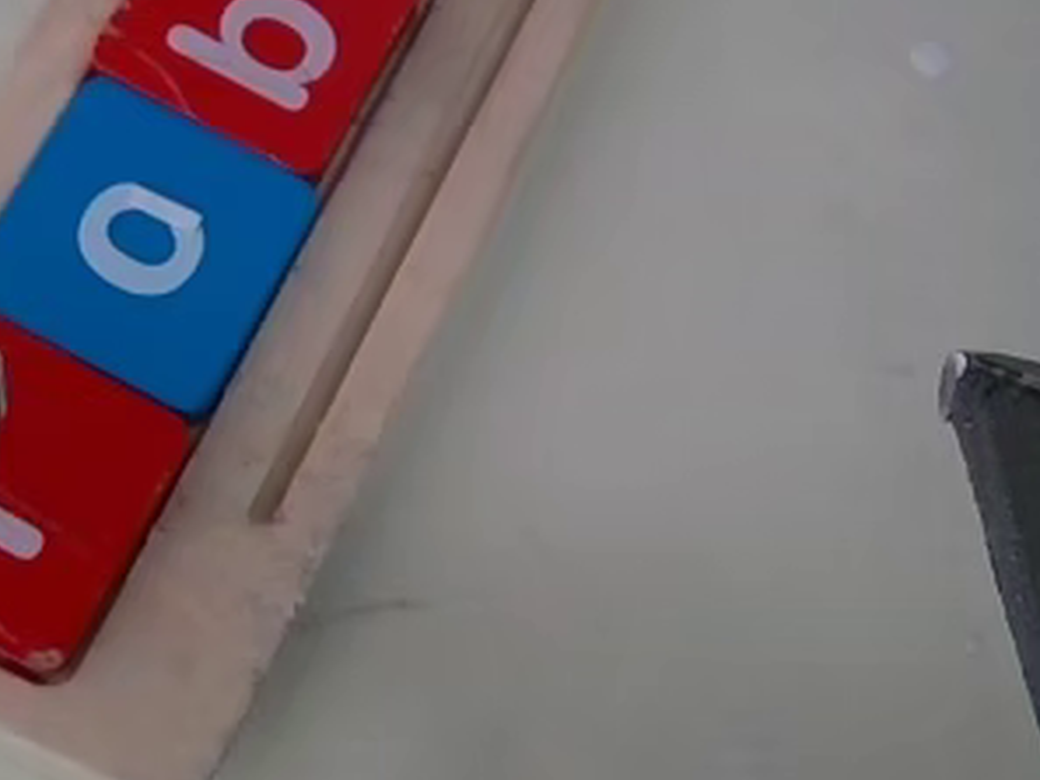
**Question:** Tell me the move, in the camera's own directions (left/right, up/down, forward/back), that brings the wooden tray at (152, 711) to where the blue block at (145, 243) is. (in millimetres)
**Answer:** 2 millimetres left / 51 millimetres up / 7 millimetres forward

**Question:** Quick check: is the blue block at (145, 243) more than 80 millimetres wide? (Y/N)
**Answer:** N

